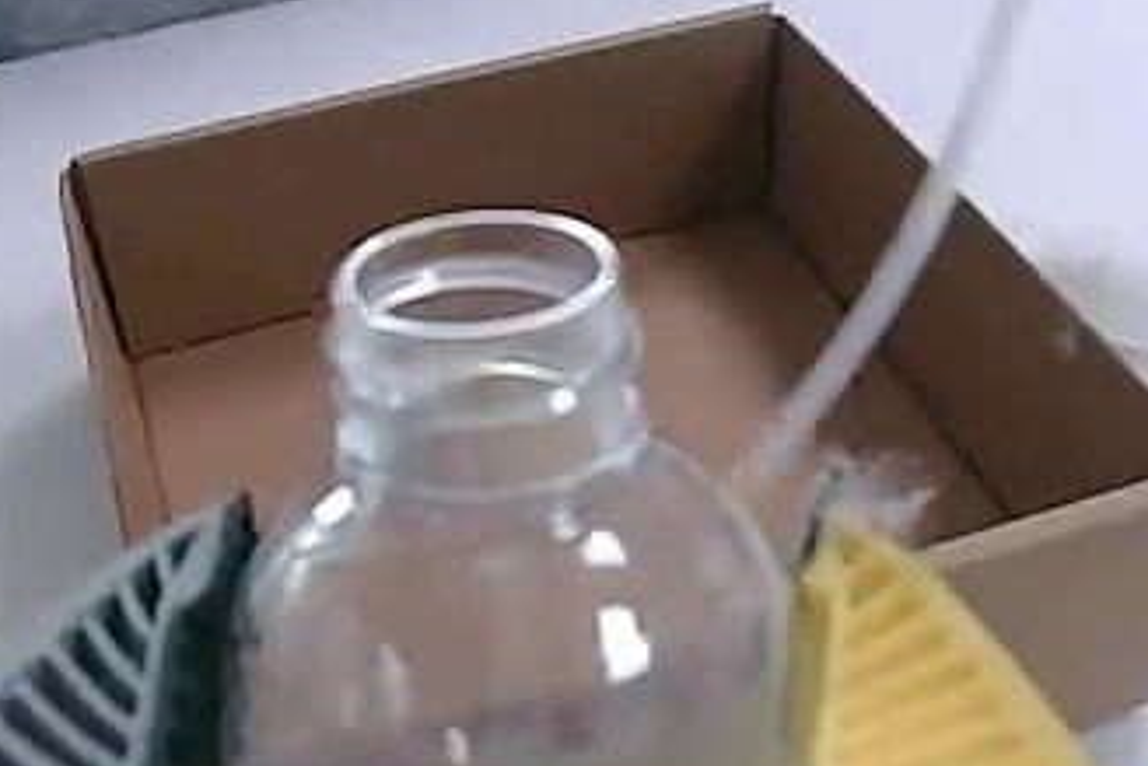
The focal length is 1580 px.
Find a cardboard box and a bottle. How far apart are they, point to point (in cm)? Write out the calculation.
Cardboard box: at (747, 176), depth ≈ 34.6 cm
Bottle: at (512, 764), depth ≈ 10.5 cm
Difference in the image plane ≈ 8.8 cm
Depth difference = 34.6 - 10.5 = 24.1 cm
Straight-line distance = sqrt(difference in the image plane^2 + depth difference^2) = sqrt(8.8^2 + 24.1^2) = 25.7 cm
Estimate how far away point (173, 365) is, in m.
0.341
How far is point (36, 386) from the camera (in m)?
0.350
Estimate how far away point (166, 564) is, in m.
0.118
